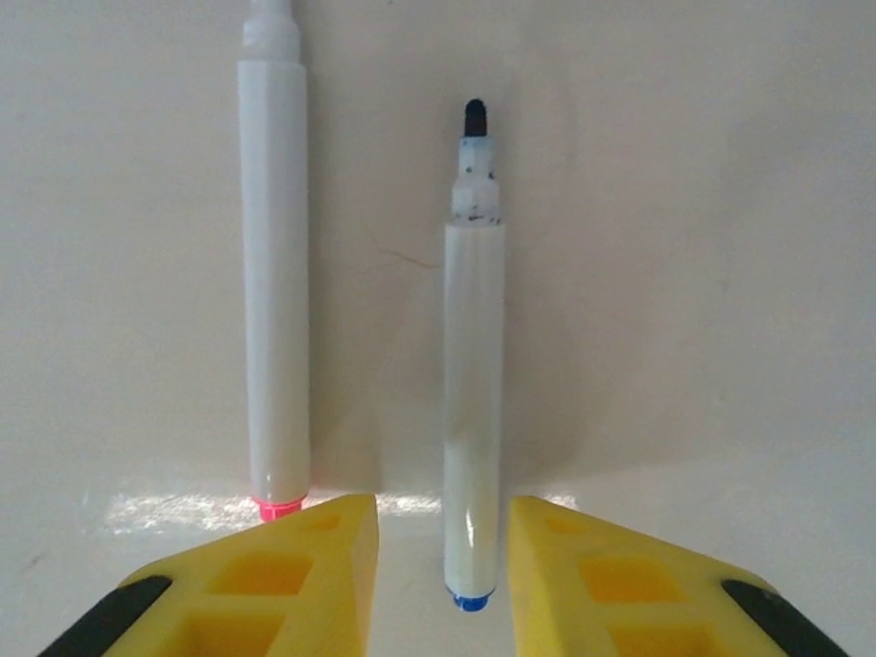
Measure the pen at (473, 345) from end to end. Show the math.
True size ≈ 8.8 cm
Opposite edges: (469, 611), (477, 100)
Apparent size = √((477 - 469)² + (611 - 100)²) = 511 px
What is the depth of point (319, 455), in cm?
9.6
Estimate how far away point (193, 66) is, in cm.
7.5
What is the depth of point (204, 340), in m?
0.088
